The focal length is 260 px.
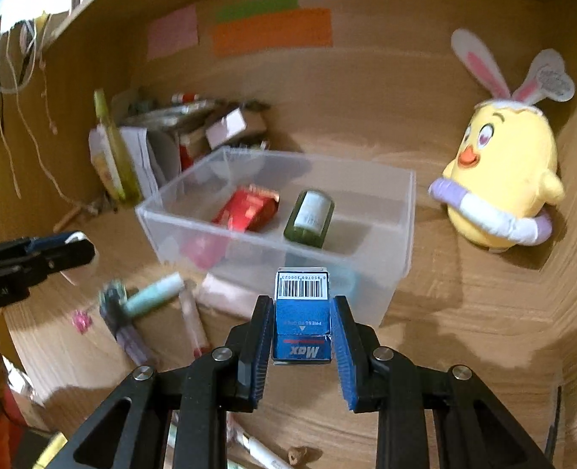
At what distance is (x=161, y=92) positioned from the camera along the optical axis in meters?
0.448

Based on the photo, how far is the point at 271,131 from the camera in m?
0.424

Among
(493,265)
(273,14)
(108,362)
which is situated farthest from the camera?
(273,14)

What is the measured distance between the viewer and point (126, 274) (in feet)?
0.910

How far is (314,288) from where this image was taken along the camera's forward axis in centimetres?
12.6

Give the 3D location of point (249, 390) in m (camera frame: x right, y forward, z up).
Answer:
(-0.011, 0.064, -0.043)

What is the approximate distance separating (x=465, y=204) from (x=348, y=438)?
223mm

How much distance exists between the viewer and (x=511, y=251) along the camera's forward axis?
9.70 inches

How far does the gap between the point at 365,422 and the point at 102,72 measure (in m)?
0.703

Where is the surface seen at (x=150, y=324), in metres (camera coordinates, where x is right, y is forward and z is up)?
(-0.135, 0.220, -0.086)

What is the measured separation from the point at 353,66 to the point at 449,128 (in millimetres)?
163

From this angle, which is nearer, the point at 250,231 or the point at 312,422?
the point at 312,422

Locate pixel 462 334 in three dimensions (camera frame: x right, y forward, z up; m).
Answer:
(0.150, 0.180, -0.086)

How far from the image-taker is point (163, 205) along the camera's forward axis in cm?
26.8

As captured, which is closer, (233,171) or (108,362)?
(108,362)

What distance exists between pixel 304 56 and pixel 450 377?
1.339ft

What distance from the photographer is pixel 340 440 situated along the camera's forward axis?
133mm

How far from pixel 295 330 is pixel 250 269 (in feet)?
0.372

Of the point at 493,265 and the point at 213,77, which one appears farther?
the point at 213,77

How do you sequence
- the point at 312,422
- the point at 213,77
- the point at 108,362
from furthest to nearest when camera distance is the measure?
the point at 213,77 → the point at 108,362 → the point at 312,422

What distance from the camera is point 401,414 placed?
0.048 metres

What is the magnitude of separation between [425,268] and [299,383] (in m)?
0.171

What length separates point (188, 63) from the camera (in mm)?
391
